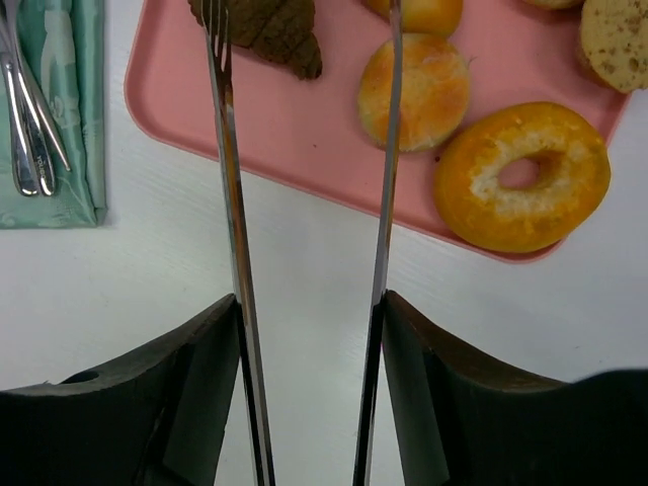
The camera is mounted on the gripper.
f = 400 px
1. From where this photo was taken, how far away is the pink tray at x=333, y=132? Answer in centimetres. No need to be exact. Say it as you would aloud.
twenty-seven centimetres
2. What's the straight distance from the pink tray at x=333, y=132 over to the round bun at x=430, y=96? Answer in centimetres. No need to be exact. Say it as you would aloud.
seven centimetres
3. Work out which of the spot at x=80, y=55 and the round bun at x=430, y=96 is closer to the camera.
the round bun at x=430, y=96
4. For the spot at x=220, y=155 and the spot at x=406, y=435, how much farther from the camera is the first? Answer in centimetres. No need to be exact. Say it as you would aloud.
sixteen centimetres
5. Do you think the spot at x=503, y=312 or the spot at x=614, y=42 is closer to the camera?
the spot at x=614, y=42
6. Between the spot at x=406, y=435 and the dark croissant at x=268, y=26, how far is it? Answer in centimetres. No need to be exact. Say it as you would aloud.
twenty-two centimetres
